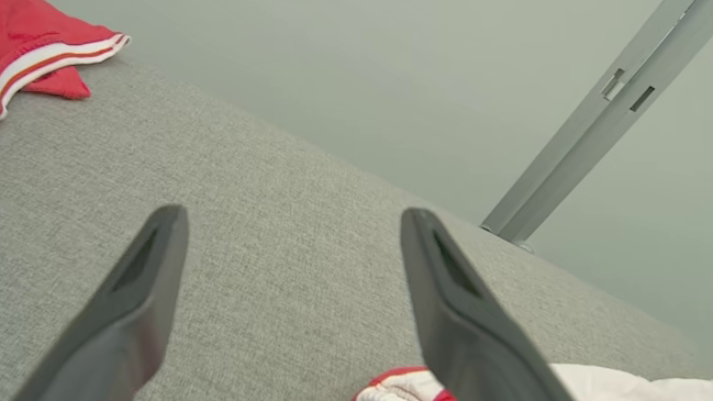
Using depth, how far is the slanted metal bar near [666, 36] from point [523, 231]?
11.7 inches
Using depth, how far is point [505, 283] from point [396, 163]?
14.8 inches
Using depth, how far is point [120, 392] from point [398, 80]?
25.9 inches
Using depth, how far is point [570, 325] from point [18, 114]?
14.9 inches
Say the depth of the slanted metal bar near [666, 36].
26.2 inches
